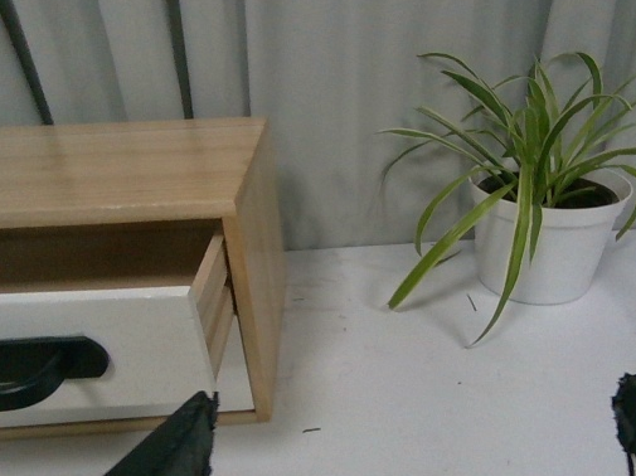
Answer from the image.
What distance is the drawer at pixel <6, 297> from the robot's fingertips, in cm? 26.4 centimeters
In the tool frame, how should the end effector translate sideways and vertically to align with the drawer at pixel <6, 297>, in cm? 19.9 centimeters to the left / 7.5 centimeters down
